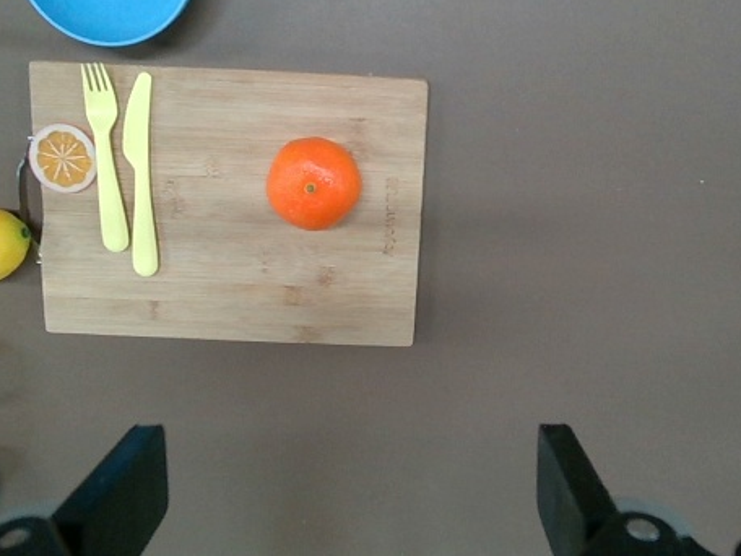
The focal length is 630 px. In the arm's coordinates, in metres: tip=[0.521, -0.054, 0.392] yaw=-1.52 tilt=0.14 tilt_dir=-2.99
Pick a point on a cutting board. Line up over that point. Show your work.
Cutting board: pixel (242, 275)
Where the gripper would land: (374, 171)
Gap right in the image ≈ -0.118 m
Gap up in the image ≈ -0.089 m
Image right, in the arm's axes = (cos(yaw), sin(yaw)) = (cos(-1.52), sin(-1.52)) = (0.051, -0.999)
Image up, in the arm's axes = (-sin(yaw), cos(yaw)) = (0.999, 0.051)
Move = gap right · image right + gap up · image up = -0.118 · (0.051, -0.999) + (-0.089) · (0.999, 0.051) = (-0.095, 0.113) m
New position = tip + move = (0.521, -0.054) + (-0.095, 0.113) = (0.426, 0.059) m
Distance to move = √((-0.095)² + 0.113²) = 0.148 m
Lined up already (within 0.02 m)? 0.148 ≥ 0.02, so no
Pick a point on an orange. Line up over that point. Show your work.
Orange: pixel (314, 184)
Where the gripper would land: (374, 171)
Gap right in the image ≈ -0.045 m
Gap up in the image ≈ 0.002 m
Image right, in the arm's axes = (cos(yaw), sin(yaw)) = (cos(-1.52), sin(-1.52)) = (0.051, -0.999)
Image up, in the arm's axes = (-sin(yaw), cos(yaw)) = (0.999, 0.051)
Move = gap right · image right + gap up · image up = -0.045 · (0.051, -0.999) + 0.002 · (0.999, 0.051) = (0.000, 0.045) m
New position = tip + move = (0.521, -0.054) + (0.000, 0.045) = (0.521, -0.009) m
Distance to move = √(0.000² + 0.045²) = 0.045 m
Lined up already (within 0.02 m)? 0.045 ≥ 0.02, so no
